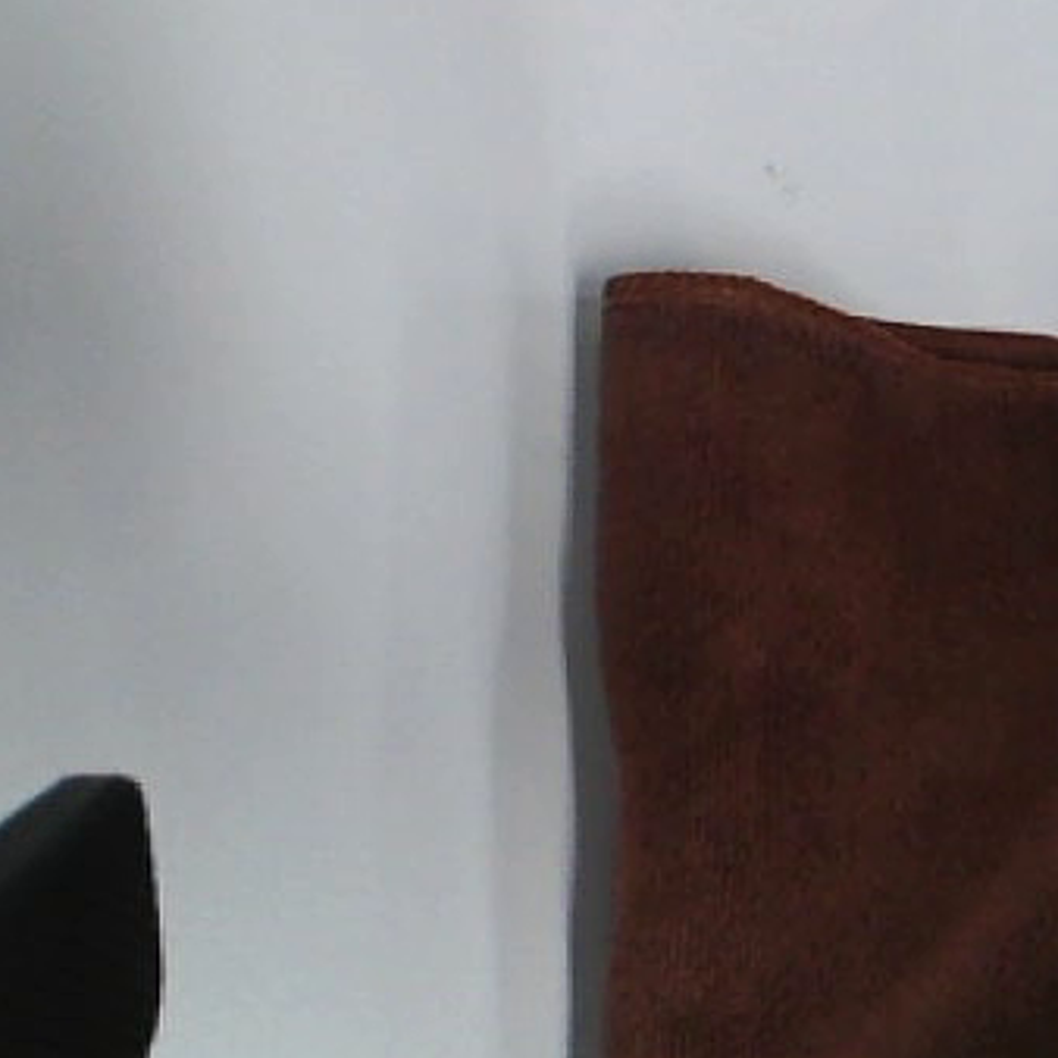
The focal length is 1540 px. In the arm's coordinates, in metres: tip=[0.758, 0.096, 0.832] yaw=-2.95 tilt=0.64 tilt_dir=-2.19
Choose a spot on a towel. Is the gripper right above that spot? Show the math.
Towel: pixel (918, 727)
Going straight down, the gripper lands at: (250, 739)
Gap right in the picture ≈ 0.115 m
Gap up in the picture ≈ -0.003 m
Picture right, in the arm's axes = (cos(yaw), sin(yaw)) = (cos(-2.95), sin(-2.95)) = (-0.982, -0.190)
Picture up, in the arm's axes = (-sin(yaw), cos(yaw)) = (0.190, -0.982)
Move = gap right · picture right + gap up · picture up = 0.115 · (-0.982, -0.190) + (-0.003) · (0.190, -0.982) = (-0.114, -0.019) m
Target = tip + move = (0.758, 0.096) + (-0.114, -0.019) = (0.644, 0.077) m
Distance to move = √((-0.114)² + (-0.019)²) = 0.116 m
Lined up (within 0.02 m)? 0.116 ≥ 0.02, so no
